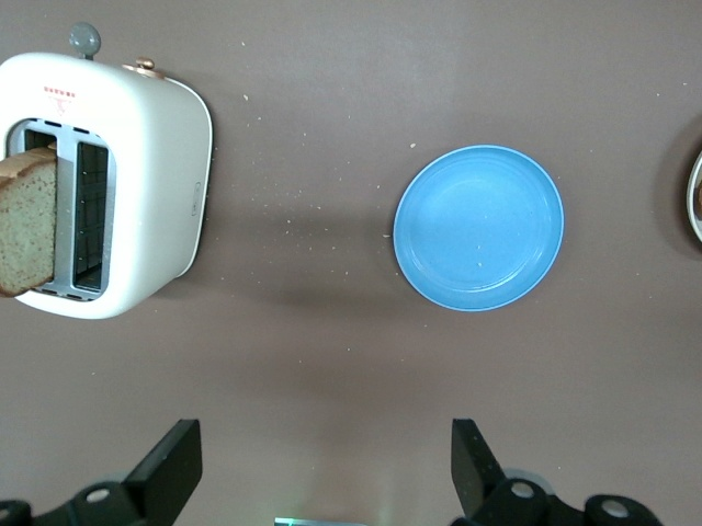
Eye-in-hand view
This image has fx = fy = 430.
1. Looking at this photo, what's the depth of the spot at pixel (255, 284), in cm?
approx. 54.4 cm
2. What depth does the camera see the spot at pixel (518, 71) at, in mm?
approx. 466 mm
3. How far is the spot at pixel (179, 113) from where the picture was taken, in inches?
approx. 15.7 in
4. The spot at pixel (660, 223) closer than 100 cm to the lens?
yes
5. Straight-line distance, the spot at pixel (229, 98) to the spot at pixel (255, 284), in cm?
approx. 22.4 cm
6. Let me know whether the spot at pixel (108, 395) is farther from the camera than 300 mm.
yes
